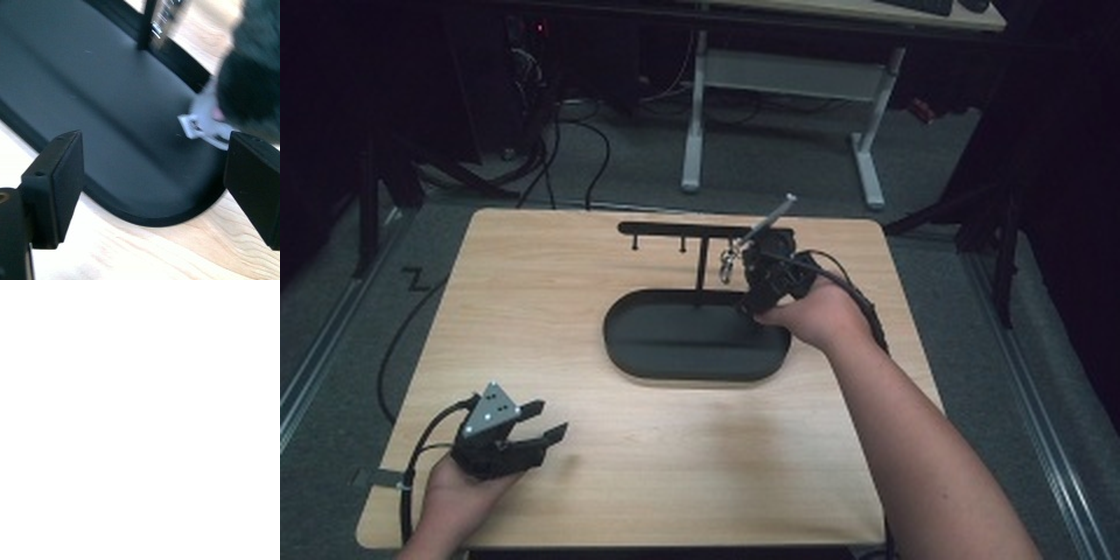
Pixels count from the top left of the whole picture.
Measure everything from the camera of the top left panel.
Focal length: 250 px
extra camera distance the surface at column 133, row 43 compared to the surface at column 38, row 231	18.6 cm
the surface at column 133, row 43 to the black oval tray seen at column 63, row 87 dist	8.3 cm
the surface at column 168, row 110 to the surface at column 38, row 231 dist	20.0 cm
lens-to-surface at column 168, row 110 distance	25.4 cm
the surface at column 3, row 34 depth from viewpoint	24.7 cm
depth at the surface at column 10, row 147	24.0 cm
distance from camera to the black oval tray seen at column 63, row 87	24.7 cm
